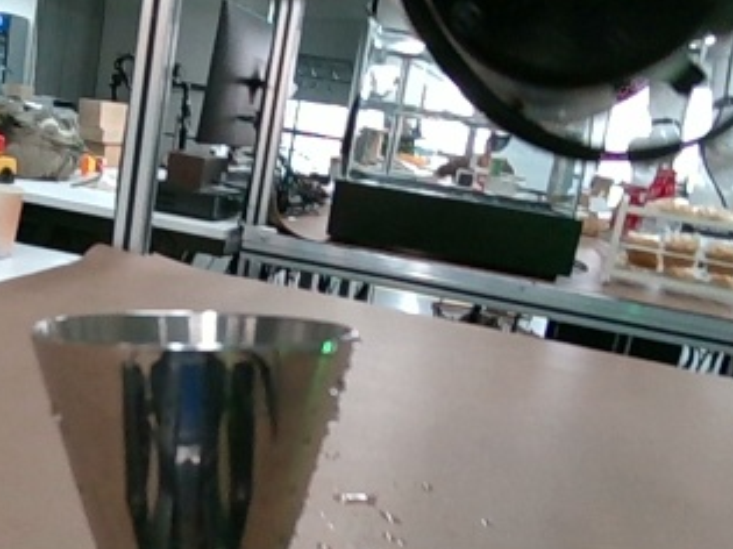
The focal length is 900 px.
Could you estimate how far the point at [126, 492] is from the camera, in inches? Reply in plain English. The point at [126, 492] has a depth from the camera of 4.2 in.
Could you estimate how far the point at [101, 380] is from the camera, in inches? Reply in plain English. The point at [101, 380] has a depth from the camera of 4.1 in.
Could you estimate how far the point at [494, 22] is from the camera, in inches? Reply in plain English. The point at [494, 22] has a depth from the camera of 10.8 in.
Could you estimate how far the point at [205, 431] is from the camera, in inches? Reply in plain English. The point at [205, 431] has a depth from the camera of 4.1 in.
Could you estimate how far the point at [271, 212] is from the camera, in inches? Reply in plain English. The point at [271, 212] has a depth from the camera of 72.0 in.
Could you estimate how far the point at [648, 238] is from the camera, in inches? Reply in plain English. The point at [648, 238] has a depth from the camera of 80.8 in.
